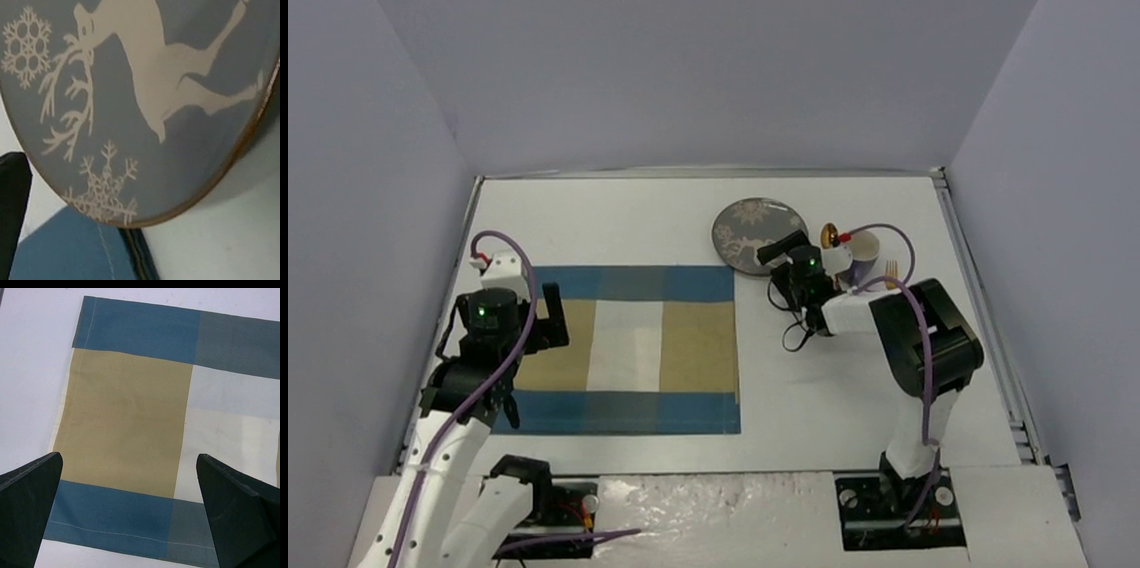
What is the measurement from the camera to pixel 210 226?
0.19 metres

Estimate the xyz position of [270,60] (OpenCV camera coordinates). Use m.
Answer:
(0.037, -0.022, 0.133)

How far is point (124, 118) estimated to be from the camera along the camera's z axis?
0.20m

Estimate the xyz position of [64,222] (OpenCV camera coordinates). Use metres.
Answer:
(-0.041, 0.045, 0.273)

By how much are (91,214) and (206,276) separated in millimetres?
55

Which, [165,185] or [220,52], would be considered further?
[165,185]

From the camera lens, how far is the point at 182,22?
17.1 cm

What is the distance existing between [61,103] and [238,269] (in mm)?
117

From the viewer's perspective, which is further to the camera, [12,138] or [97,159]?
[12,138]

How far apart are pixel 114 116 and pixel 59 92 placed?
4.6 cm

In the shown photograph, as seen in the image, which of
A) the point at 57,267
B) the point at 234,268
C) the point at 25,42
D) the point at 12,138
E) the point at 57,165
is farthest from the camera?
the point at 12,138

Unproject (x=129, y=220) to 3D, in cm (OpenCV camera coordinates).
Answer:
(-0.4, 3.1, 19.1)

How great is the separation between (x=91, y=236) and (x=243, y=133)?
12.8 centimetres

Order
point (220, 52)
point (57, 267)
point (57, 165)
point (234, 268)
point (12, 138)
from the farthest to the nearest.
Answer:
point (12, 138) > point (57, 267) > point (57, 165) > point (234, 268) > point (220, 52)

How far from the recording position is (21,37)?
0.26 meters

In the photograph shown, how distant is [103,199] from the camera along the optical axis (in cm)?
21.1

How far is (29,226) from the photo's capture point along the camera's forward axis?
315 mm

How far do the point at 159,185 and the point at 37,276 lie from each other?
158 mm

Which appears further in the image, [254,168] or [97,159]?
[97,159]

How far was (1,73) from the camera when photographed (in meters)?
0.27

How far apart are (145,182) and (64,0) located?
103mm

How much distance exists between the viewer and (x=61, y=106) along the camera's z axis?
241 millimetres

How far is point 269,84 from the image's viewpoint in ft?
0.43
